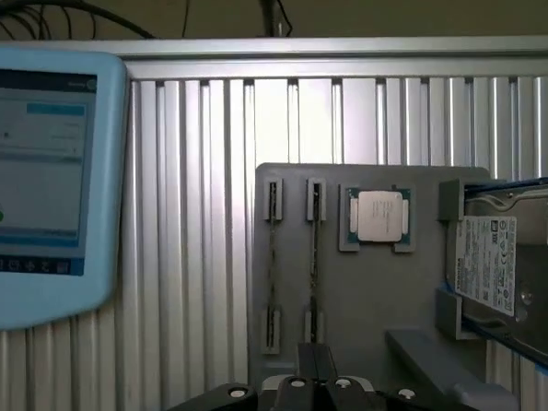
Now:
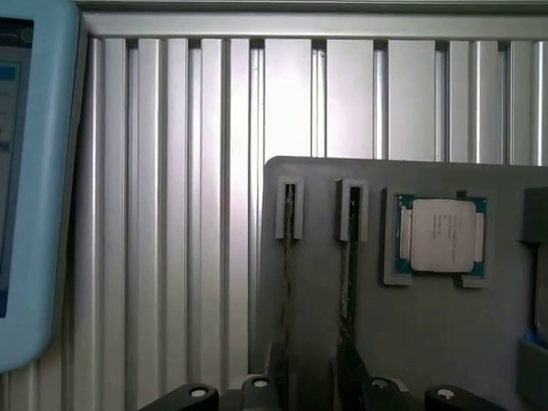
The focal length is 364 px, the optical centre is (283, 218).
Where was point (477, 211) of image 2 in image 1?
[403, 198]
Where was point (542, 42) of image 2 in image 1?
[451, 79]
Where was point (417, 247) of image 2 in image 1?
[362, 224]
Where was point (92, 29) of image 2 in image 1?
[132, 75]
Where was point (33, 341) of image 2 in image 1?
[101, 291]
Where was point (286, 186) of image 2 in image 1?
[270, 184]
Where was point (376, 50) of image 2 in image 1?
[334, 84]
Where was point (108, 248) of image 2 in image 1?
[145, 230]
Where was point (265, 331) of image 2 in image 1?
[258, 285]
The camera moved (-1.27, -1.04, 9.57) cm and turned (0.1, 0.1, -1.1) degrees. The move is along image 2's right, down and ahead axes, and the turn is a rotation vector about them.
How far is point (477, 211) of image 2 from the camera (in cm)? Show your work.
Same point in image 1: (403, 198)
Lens distortion: small
Corrected for the turn = (403, 198) rotated by (-0.1, -0.1, 1.1) degrees = (403, 201)
Disparity in x = 403 - 477 = -74 px
Pixels from centre = 403 - 283 = 120 px
Depth = (focal length × move right - pixels from centre × move ahead) / disparity = (364 × (-1.27) - 120 × 9.57) / (-74) = (-462.28 - 1148.4) / (-74) = -1610.68 / (-74) = 21.8 cm
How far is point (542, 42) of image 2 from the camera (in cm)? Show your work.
Same point in image 1: (451, 79)
Lens distortion: small
Corrected for the turn = (451, 79) rotated by (-0.1, -0.1, 1.1) degrees = (453, 83)
Disparity in x = 453 - 542 = -89 px
Pixels from centre = 453 - 283 = 170 px
Depth = (focal length × move right - pixels from centre × move ahead) / disparity = (364 × (-1.27) - 170 × 9.57) / (-89) = (-462.28 - 1626.9) / (-89) = -2089.18 / (-89) = 23.5 cm
